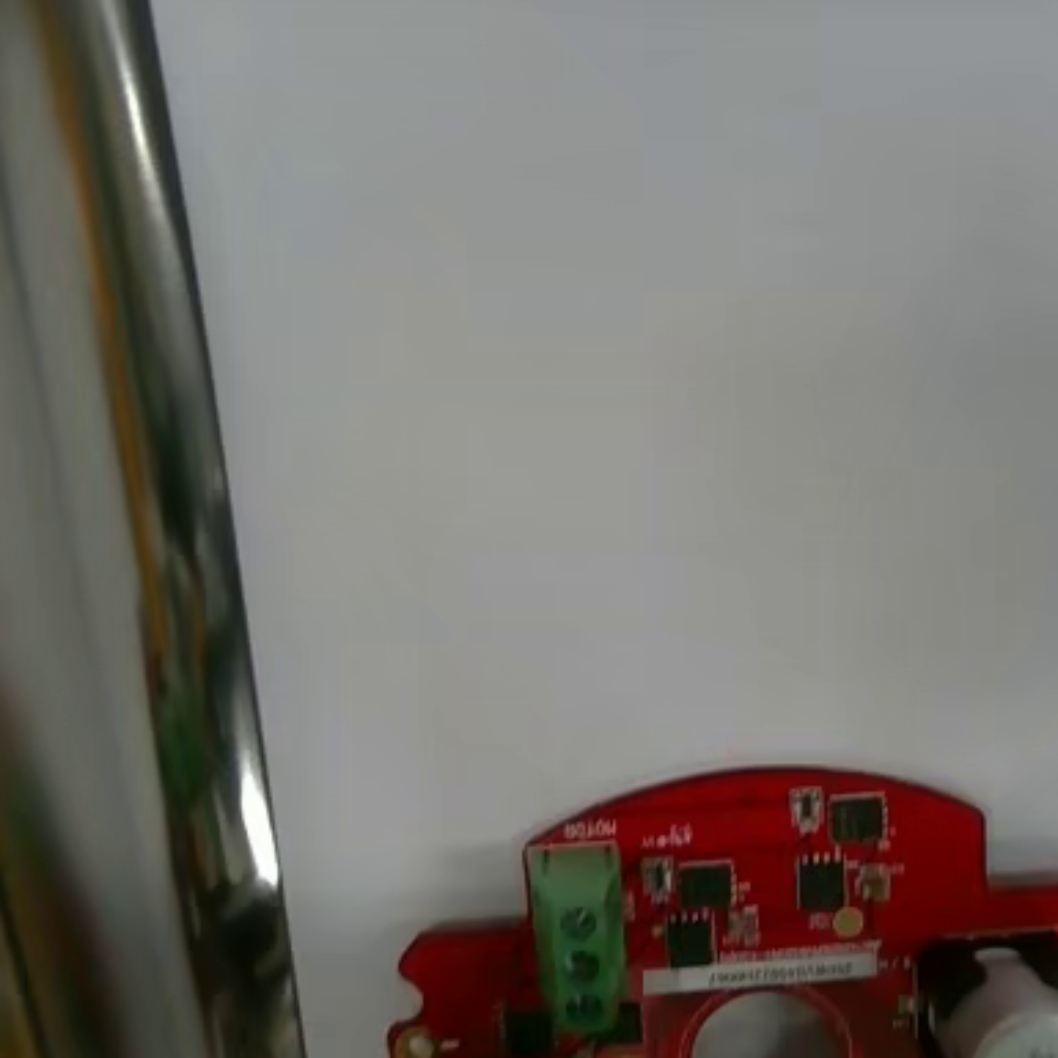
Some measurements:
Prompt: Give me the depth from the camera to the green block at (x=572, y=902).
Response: Approximately 11.6 centimeters.

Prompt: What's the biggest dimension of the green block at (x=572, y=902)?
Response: Around 2.0 centimeters long.

